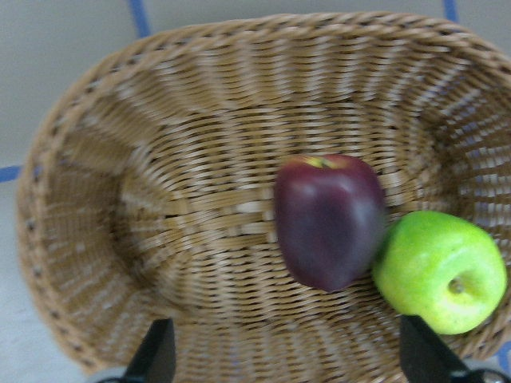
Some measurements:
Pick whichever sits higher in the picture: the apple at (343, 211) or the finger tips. The apple at (343, 211).
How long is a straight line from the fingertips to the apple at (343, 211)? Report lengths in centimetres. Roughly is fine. About 9 cm.
